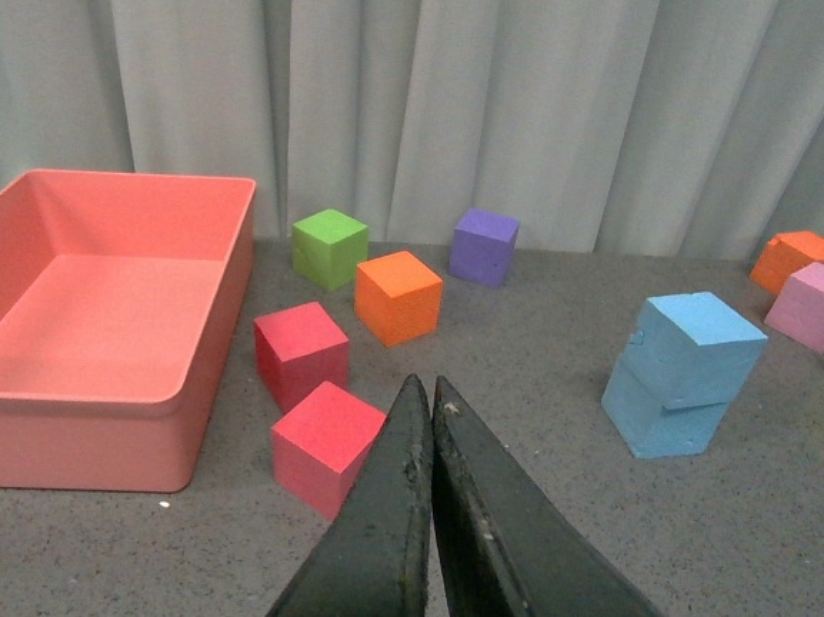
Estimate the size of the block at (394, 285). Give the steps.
Physical size ≈ 8.4 cm
Edges: (385, 256), (412, 337)
Size in the image = √((412 − 385)² + (337 − 256)²) = 85 px
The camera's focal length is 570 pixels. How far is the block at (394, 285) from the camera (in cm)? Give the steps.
Distance = focal length × physical size / size in the image = 570 × 8.4 / 85 = 56.3 cm
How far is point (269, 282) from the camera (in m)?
0.63
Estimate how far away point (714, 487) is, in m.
0.43
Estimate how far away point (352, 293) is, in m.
0.62
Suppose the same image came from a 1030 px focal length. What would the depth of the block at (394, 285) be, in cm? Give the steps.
Distance = focal length × physical size / size in the image = 1030 × 8.4 / 85 = 101.8 cm
